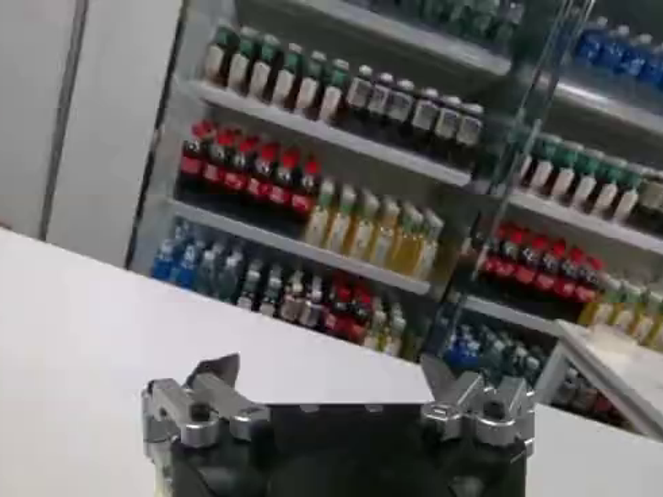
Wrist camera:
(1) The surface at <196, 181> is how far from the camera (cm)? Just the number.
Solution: 135.2
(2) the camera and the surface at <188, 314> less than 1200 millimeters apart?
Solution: Yes
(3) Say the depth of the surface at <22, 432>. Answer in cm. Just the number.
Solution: 32.0
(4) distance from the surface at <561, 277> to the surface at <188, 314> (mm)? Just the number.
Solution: 1286
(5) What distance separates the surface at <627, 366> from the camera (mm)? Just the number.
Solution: 1078
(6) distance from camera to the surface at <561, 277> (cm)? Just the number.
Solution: 147.1
